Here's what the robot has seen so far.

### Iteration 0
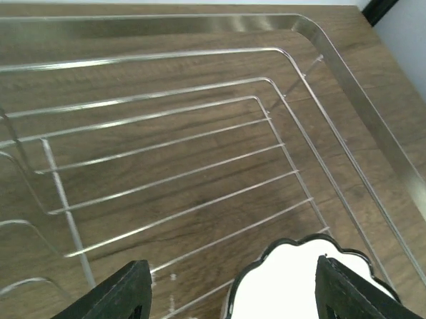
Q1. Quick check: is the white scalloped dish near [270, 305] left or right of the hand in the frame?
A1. right

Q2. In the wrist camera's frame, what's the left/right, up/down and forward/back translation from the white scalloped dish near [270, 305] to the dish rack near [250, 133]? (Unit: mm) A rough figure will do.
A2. 3 mm left / 121 mm up / 137 mm forward


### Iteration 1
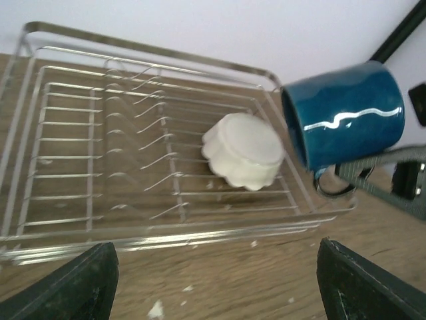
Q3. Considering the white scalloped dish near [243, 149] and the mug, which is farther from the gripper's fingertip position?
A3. the white scalloped dish

